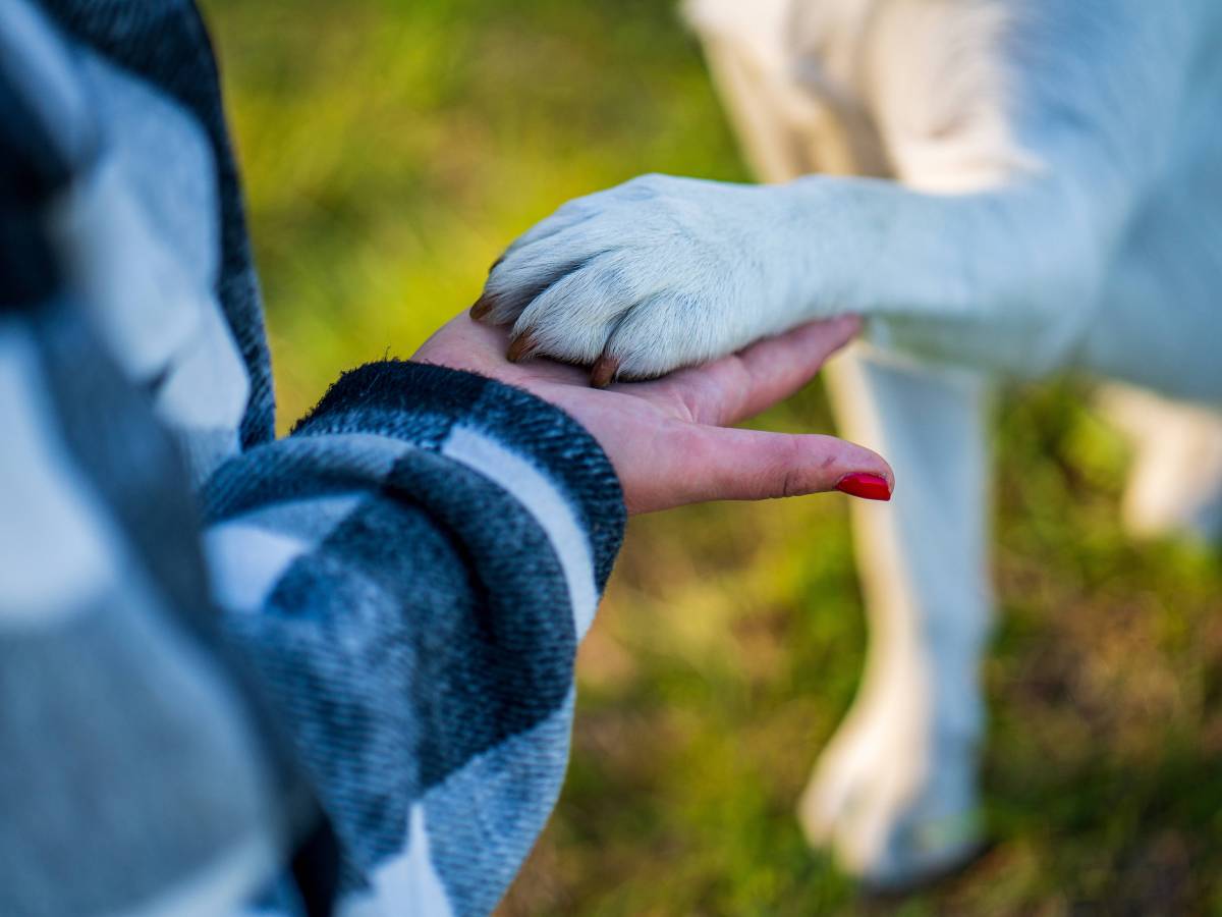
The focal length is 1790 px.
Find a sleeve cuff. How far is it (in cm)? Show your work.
Pixel: (484, 441)
Opposite edges: (342, 375), (623, 505)
Size in pixels = √((623 − 342)² + (505 − 375)²) = 310 px
Physical size ≈ 9.0 cm
Distance = focal length × physical size ÷ size in pixels = 1790 × 9.0 ÷ 310 = 52.0 cm
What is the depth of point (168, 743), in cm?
42.6
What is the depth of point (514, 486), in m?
0.51
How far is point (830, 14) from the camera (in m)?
0.77
